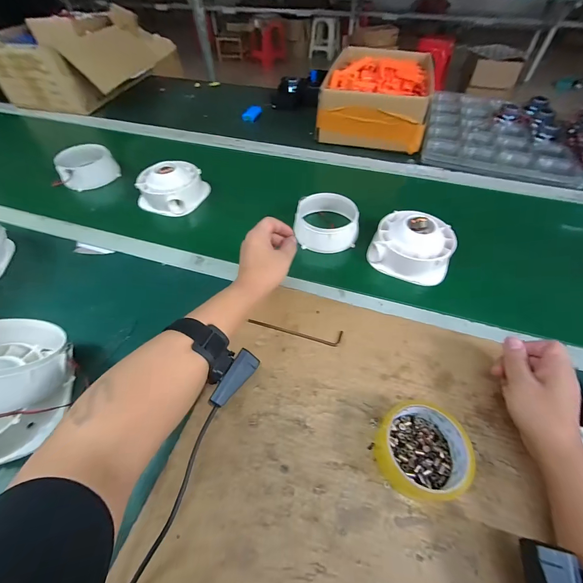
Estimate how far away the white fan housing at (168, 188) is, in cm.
63.3
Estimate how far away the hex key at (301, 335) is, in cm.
41.7
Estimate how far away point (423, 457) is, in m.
0.291
